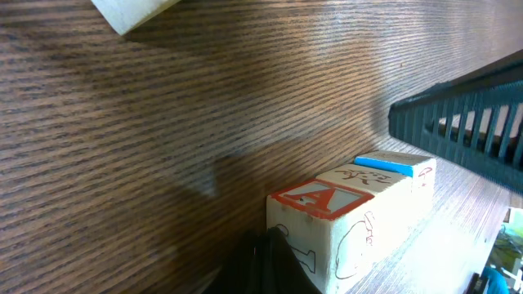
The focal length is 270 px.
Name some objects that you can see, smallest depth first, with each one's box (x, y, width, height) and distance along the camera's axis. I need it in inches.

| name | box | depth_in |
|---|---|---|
| white block | [267, 179, 124, 115] | 3.2 |
| wooden alphabet block | [317, 164, 95, 97] | 4.1 |
| dark slatted plastic basket | [389, 51, 134, 143] | 4.5 |
| white block | [355, 151, 81, 74] | 4.8 |

